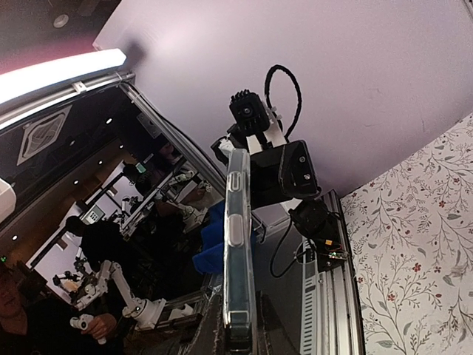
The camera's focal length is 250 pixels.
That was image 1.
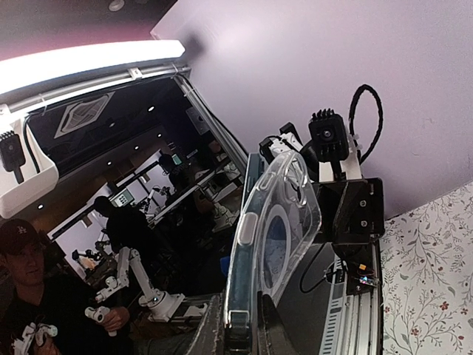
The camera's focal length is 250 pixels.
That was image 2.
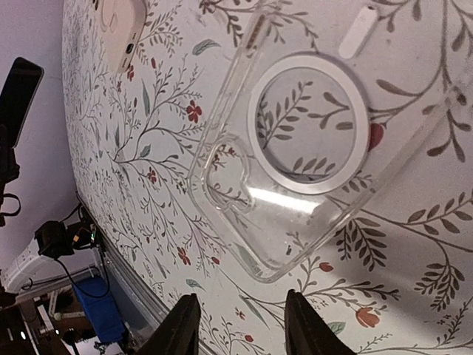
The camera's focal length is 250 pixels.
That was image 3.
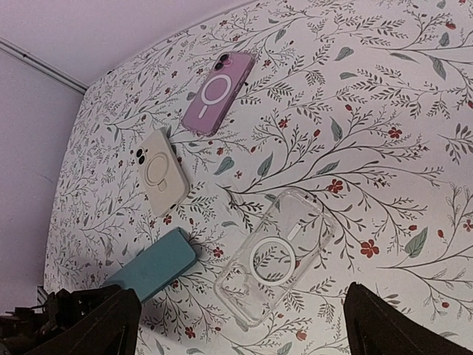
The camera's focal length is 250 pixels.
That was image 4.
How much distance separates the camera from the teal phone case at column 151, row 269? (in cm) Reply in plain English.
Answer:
The teal phone case at column 151, row 269 appears at a camera distance of 30.1cm.
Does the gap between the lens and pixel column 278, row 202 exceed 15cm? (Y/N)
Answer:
Y
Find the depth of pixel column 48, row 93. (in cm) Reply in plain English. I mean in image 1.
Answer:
Pixel column 48, row 93 sits 42.3cm from the camera.
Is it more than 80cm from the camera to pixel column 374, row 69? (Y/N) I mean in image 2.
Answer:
N
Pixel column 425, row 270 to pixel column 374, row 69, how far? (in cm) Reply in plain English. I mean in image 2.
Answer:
In the real scene, pixel column 425, row 270 and pixel column 374, row 69 are separated by 51.7cm, point to point.
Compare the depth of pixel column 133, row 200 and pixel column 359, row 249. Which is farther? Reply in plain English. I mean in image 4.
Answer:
Of pixel column 133, row 200 and pixel column 359, row 249, the one farther from the camera is pixel column 133, row 200.
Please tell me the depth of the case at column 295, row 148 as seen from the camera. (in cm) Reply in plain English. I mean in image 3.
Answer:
Seen from the camera, the case at column 295, row 148 lies at a depth of 10.1cm.
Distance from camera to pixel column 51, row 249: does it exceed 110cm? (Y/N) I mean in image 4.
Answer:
N
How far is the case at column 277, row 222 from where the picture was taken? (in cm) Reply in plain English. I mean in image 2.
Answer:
The depth of the case at column 277, row 222 is 13.9cm.
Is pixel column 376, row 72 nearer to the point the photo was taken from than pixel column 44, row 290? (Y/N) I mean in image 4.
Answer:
Y
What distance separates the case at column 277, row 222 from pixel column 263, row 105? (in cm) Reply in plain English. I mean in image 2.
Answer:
The real-world distance between the case at column 277, row 222 and pixel column 263, row 105 is approximately 63.3cm.
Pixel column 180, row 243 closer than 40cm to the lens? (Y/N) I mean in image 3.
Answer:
Y
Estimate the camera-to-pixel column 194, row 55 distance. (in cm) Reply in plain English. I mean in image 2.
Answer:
Pixel column 194, row 55 is at a depth of 72.8cm.
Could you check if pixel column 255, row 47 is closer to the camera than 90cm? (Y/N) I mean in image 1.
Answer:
Y
